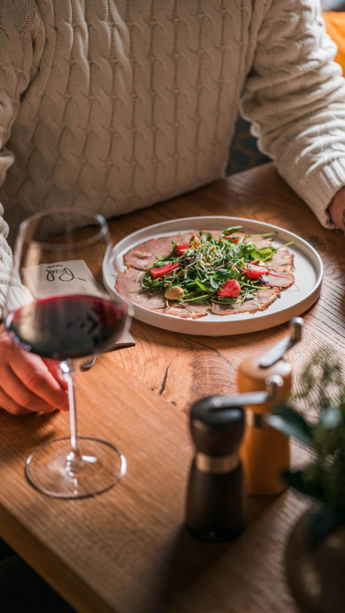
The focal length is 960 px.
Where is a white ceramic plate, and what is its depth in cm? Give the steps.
Pixel: (242, 319)
Edges: (103, 270), (320, 286)
Apparent size = sqrt((320 - 103)^2 + (286 - 270)^2) = 218 px
True size ≈ 25.1 cm
Depth = focal length * true size / apparent size = 960 * 25.1 / 218 = 110.5 cm
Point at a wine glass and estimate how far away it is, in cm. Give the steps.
Pixel: (68, 336)
Edges: (60, 208), (75, 498)
Apparent size = sqrt((75 - 60)^2 + (498 - 208)^2) = 290 px
True size ≈ 24.0 cm
Depth = focal length * true size / apparent size = 960 * 24.0 / 290 = 79.4 cm
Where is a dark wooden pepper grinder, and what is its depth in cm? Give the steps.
Pixel: (220, 463)
Edges: (205, 539), (233, 396)
Apparent size = sqrt((233 - 205)^2 + (539 - 396)^2) = 146 px
True size ≈ 11.8 cm
Depth = focal length * true size / apparent size = 960 * 11.8 / 146 = 77.6 cm
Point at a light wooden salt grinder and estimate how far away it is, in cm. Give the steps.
Pixel: (258, 431)
Edges: (259, 494), (292, 319)
Apparent size = sqrt((292 - 259)^2 + (494 - 319)^2) = 178 px
True size ≈ 15.3 cm
Depth = focal length * true size / apparent size = 960 * 15.3 / 178 = 82.5 cm
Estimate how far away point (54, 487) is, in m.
0.850
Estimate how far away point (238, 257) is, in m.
1.161
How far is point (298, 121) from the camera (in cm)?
141.6
